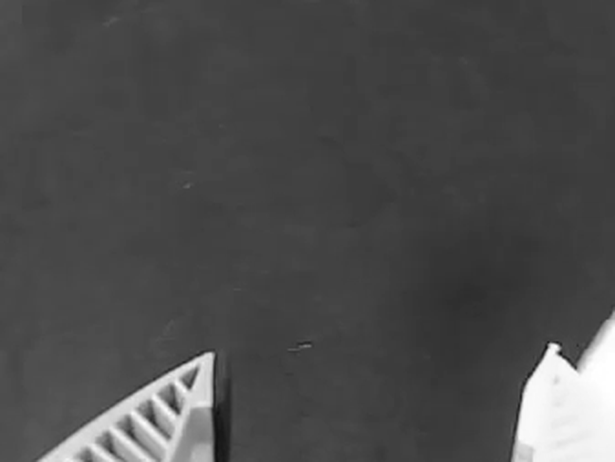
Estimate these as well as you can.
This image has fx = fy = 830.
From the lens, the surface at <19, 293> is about 7.9 in away.
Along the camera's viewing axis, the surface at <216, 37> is 8.2 in out.
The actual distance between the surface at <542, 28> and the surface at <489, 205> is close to 1.7 in.
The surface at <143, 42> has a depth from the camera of 8.2 in.
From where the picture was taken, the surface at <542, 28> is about 7.8 in away.
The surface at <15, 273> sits 8.0 in from the camera.
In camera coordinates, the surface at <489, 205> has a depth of 7.6 in.
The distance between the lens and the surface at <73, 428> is 7.6 in.
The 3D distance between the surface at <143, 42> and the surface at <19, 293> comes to 2.8 in.
